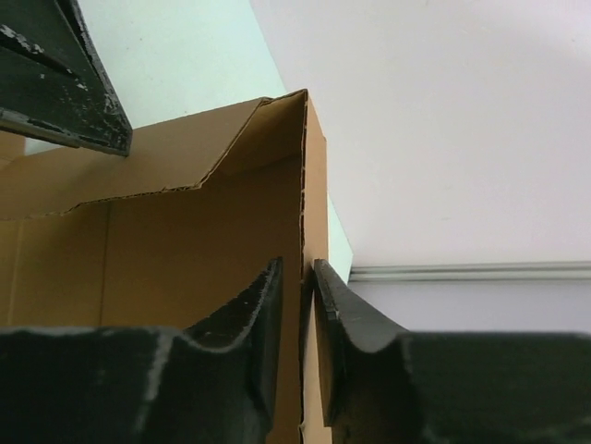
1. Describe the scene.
An open brown cardboard box is seen up close, with dark gripper jaws along the bottom of the view around one of its edges. A scuffed black object reaches in from the top left near a flap. Pale, plain surfaces fill the background.
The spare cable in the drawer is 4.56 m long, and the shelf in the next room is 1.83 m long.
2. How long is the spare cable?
The spare cable is 4.56 m long.
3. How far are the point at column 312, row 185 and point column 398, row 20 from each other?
Somewhere around 418 millimetres.
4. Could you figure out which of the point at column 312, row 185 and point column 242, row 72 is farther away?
Point column 242, row 72 is the more distant one.
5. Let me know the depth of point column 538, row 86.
It's about 478 millimetres away.
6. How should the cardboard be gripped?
Grip its edge gently so that the cardboard doesn't bend or crush.
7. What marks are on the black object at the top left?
Pale scuffs and specks
